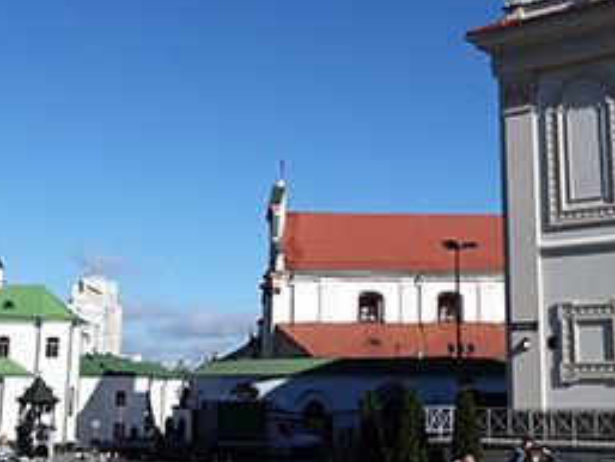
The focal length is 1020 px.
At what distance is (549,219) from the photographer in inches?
1192

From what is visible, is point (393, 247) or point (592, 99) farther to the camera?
point (393, 247)

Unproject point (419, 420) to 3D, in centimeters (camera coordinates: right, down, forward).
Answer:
(331, 549, 3076)

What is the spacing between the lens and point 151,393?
80224 millimetres

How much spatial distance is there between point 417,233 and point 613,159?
132 ft

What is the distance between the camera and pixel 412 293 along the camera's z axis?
218ft

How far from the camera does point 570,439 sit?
2862 cm

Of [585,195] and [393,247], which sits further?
[393,247]

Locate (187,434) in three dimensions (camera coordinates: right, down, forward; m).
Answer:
(-7.51, 12.61, 65.53)

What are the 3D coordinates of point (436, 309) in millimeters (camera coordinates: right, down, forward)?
(8237, 4909, 65997)

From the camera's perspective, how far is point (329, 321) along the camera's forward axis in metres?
66.4

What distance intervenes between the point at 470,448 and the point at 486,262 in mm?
40574

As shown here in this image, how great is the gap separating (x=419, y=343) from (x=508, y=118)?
105ft

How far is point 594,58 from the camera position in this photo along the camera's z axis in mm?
29963

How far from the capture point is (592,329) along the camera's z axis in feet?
95.2

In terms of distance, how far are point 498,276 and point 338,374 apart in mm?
17579

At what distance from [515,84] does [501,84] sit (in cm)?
54

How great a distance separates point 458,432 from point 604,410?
13.6 ft

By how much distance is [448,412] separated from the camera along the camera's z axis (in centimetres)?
3313

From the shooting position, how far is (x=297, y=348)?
204ft
